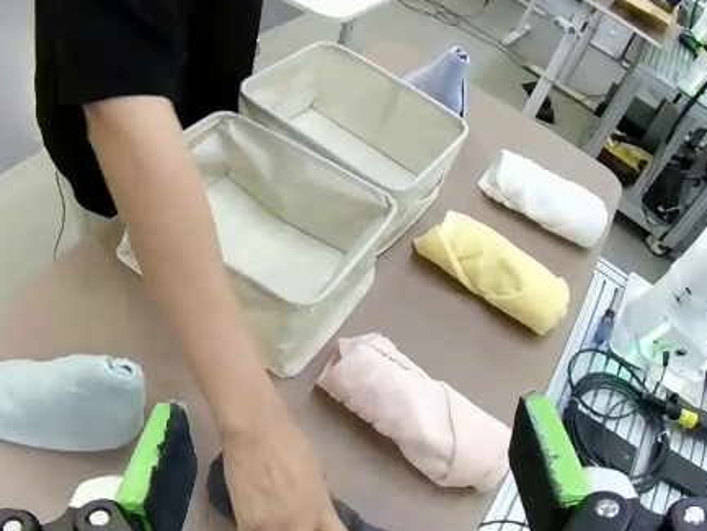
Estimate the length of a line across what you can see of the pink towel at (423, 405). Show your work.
Physical span ≈ 8.1 cm
Opposite edges: (396, 443), (440, 383)
Span in the image = √((440 − 396)² + (443 − 383)²) = 74 px
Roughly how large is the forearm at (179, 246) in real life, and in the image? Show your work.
Physical span ≈ 28.4 cm
Opposite edges: (121, 98), (247, 419)
Span in the image = √((247 − 121)² + (419 − 98)²) = 345 px
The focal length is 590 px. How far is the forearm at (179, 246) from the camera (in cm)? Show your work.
Distance = focal length × physical span ÷ span in the image = 590 × 28.4 ÷ 345 = 48.6 cm
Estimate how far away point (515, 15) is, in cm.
395.1
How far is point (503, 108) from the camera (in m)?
1.174
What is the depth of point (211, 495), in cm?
54.5
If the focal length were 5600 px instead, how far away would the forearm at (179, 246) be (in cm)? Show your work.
Distance = focal length × physical span ÷ span in the image = 5600 × 28.4 ÷ 345 = 461.0 cm
